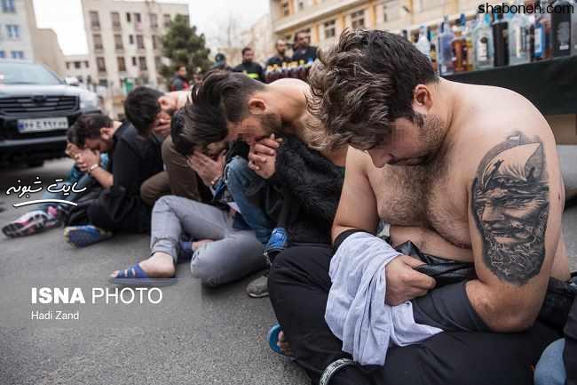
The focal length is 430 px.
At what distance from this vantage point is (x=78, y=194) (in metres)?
3.81

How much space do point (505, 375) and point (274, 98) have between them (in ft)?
5.18

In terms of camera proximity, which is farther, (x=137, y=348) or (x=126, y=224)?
(x=126, y=224)

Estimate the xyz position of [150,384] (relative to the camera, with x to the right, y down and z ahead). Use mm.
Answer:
(-493, 684, 1533)

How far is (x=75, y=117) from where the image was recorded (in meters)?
5.92

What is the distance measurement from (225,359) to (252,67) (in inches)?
286

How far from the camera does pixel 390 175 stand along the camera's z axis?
4.28 feet

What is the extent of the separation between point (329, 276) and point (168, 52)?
102ft

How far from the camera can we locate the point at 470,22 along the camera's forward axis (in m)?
3.07

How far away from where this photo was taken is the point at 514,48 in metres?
2.69

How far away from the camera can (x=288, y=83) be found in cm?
226

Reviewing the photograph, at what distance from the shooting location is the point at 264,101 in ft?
6.91

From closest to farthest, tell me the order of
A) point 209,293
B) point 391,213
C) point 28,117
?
point 391,213
point 209,293
point 28,117

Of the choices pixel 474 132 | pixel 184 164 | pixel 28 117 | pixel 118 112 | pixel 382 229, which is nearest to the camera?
pixel 474 132

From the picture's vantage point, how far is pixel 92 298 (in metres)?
2.33

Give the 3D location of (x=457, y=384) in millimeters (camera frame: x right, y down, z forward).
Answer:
(383, 434, 972)

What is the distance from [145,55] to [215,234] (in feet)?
183

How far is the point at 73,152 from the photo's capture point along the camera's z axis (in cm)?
352

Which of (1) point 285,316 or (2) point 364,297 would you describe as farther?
(1) point 285,316

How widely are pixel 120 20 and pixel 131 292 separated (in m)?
56.8

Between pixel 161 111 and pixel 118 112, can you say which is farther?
pixel 118 112

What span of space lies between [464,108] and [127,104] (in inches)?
104

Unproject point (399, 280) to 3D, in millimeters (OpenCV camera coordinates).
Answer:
(288, 229, 1118)
